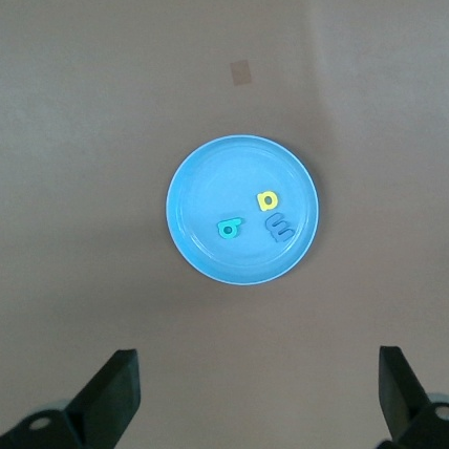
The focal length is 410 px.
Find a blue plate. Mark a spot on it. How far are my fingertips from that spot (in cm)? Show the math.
Where the fingertips would meet: pixel (261, 355), depth: about 16.4 cm
Blue plate: pixel (242, 197), depth: about 54.6 cm
Ahead = object depth - fingertip depth = 54.6 - 16.4 = 38.2 cm
Right of the fingertips: about -4.8 cm
Down from the fingertips: about -6.8 cm
Total distance = sqrt(ahead^2 + right^2 + down^2) = sqrt(38.2^2 + (-4.8)^2 + (-6.8)^2) = 39.1 cm
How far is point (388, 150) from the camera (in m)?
0.539
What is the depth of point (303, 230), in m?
0.547
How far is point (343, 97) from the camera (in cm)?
52.9
